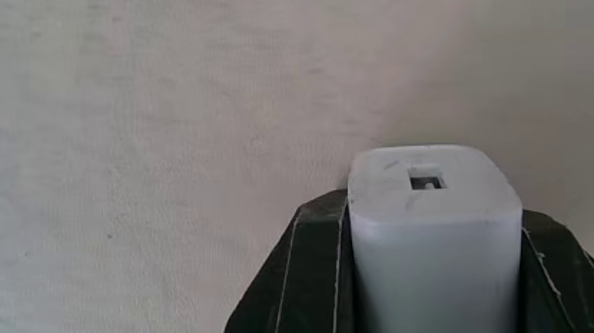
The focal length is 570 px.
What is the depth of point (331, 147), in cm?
10.5
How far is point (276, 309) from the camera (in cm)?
6.5
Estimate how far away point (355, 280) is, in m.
0.075
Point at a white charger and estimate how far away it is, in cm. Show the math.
Pixel: (434, 196)
Endpoints: (362, 315), (515, 315)
Span in the image = 515 − 362 = 153 px
Real span ≈ 2.1 cm
Distance from the camera = focal length × real span / span in the image = 570 × 2.1 / 153 = 7.8 cm
